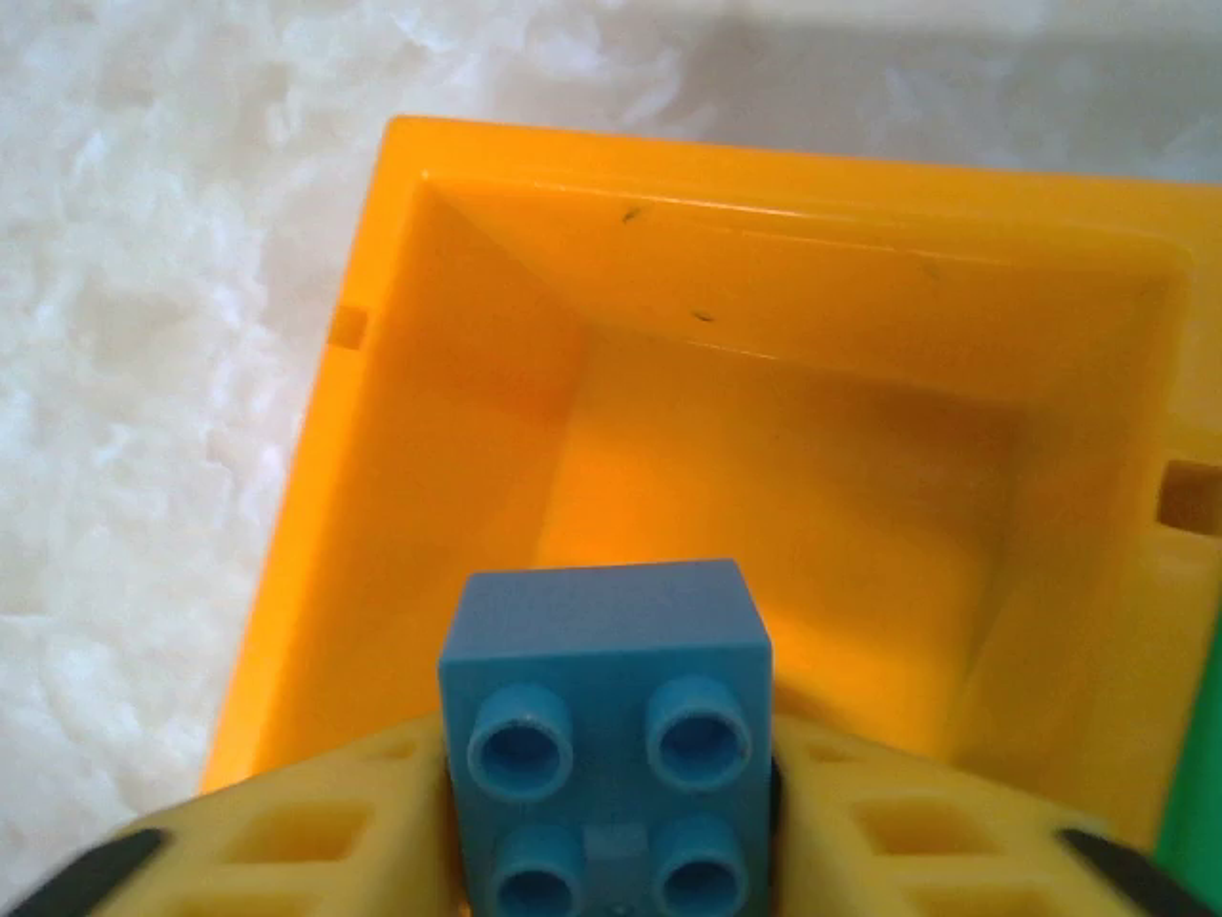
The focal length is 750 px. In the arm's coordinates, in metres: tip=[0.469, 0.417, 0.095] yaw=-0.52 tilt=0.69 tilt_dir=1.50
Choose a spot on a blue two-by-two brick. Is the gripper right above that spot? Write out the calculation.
Blue two-by-two brick: at (602, 652)
Going straight down, the gripper lands at: (616, 750)
Gap right in the image ≈ 0.007 m
Gap up in the image ≈ 0.014 m
Image right, in the arm's axes = (cos(yaw), sin(yaw)) = (cos(-0.52), sin(-0.52)) = (0.868, -0.497)
Image up, in the arm's axes = (-sin(yaw), cos(yaw)) = (0.497, 0.868)
Move = gap right · image right + gap up · image up = 0.007 · (0.868, -0.497) + 0.014 · (0.497, 0.868) = (0.013, 0.009) m
Goal = tip + move = (0.469, 0.417) + (0.013, 0.009) = (0.482, 0.426) m
Distance to move = √(0.013² + 0.009²) = 0.016 m
Lined up (within 0.02 m)? 0.016 < 0.02, so yes
